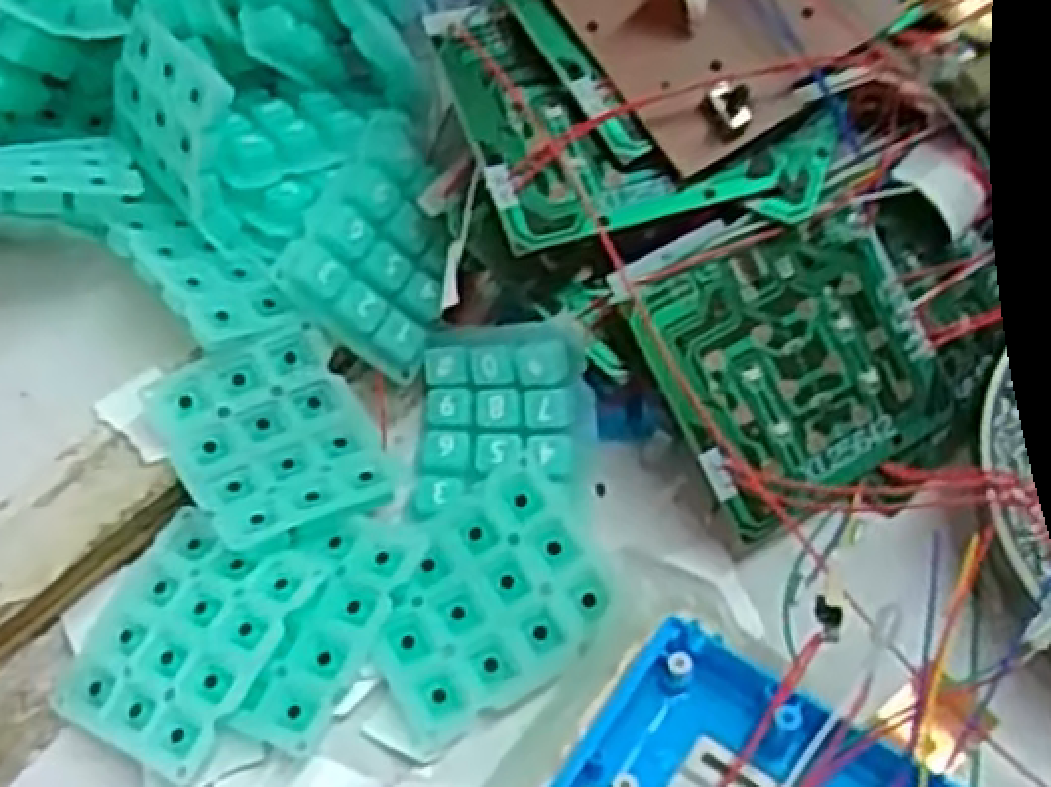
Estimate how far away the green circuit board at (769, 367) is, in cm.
32.6
